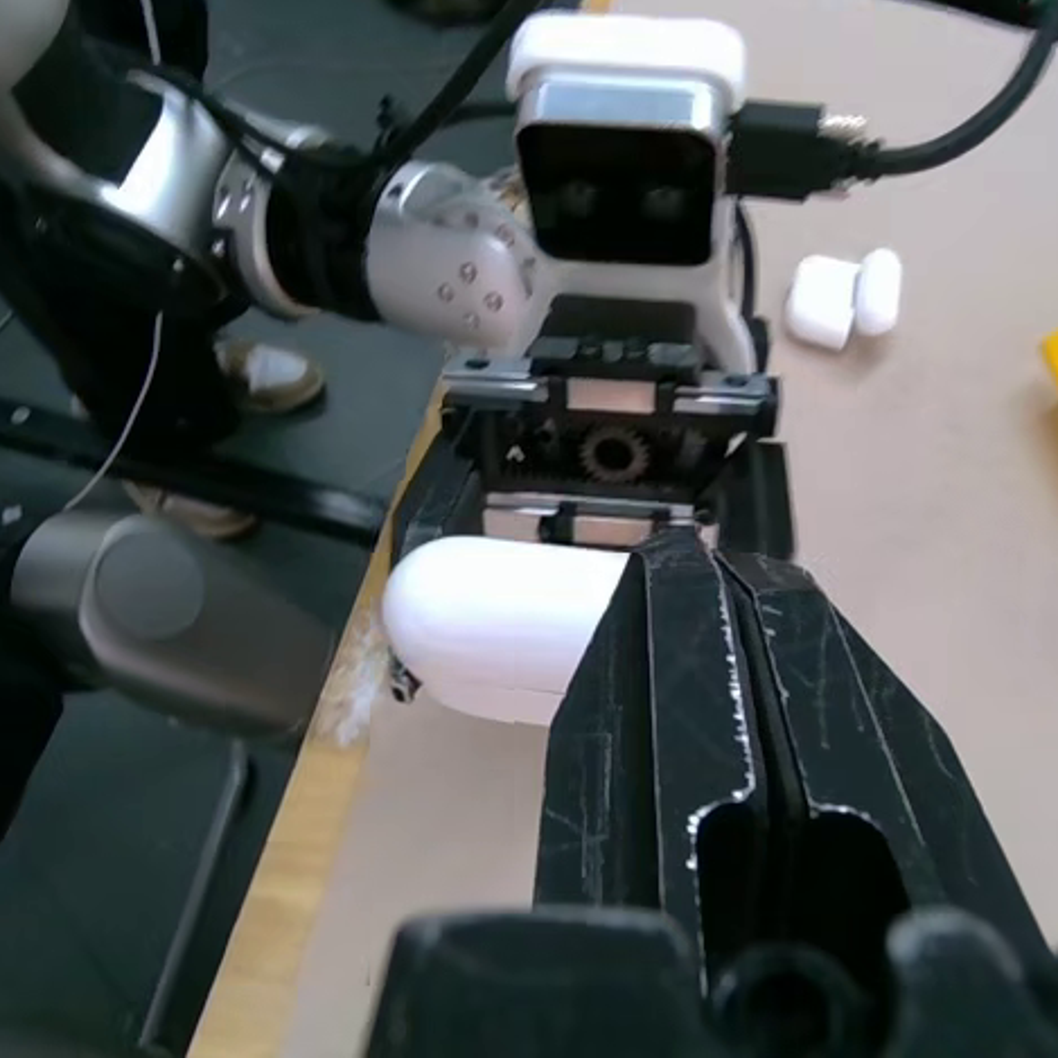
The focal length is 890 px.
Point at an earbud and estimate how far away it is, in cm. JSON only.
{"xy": [842, 301], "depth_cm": 42.8}
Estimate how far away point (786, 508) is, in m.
0.178
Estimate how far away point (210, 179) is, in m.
0.317
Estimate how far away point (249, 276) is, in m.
0.327
